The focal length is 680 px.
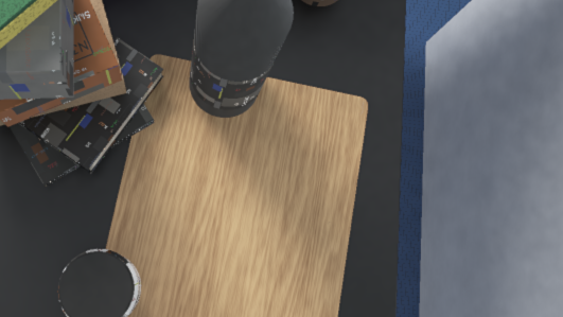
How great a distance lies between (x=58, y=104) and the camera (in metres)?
0.69

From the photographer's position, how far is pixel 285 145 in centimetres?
83.0

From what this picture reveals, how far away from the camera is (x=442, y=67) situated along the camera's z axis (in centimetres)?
153.4

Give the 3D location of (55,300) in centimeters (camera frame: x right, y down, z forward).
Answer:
(-25.5, 16.0, 75.4)

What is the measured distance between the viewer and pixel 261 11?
1.840 ft

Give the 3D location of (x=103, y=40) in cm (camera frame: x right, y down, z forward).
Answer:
(-17.8, -11.7, 65.9)

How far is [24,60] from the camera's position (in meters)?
0.56

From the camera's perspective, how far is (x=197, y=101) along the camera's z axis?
804 mm

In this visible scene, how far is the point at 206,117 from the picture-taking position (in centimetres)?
82.0

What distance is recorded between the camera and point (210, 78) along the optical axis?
690 millimetres

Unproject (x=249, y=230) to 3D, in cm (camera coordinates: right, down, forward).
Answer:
(-3.8, 8.5, 80.4)

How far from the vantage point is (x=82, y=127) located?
751mm
